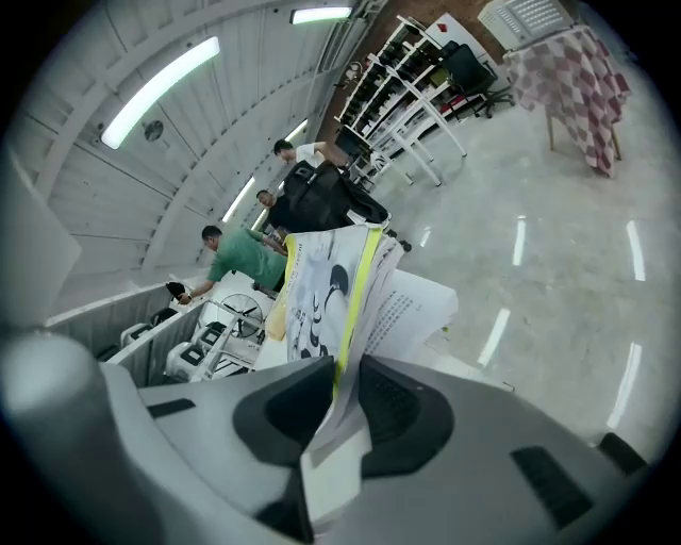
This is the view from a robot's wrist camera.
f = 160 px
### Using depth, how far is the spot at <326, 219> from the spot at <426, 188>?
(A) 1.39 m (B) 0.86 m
(A)

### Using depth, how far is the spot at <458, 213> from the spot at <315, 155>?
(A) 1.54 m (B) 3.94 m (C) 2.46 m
(A)

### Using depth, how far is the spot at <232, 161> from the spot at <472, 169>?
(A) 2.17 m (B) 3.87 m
(B)

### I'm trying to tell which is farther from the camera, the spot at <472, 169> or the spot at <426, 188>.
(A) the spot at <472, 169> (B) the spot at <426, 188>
(B)

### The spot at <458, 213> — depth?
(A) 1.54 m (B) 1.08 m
(B)

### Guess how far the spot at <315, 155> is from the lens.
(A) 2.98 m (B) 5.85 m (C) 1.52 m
(C)

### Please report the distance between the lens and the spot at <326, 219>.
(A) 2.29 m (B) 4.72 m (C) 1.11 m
(C)

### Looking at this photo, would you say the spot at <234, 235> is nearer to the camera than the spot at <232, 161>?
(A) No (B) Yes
(B)

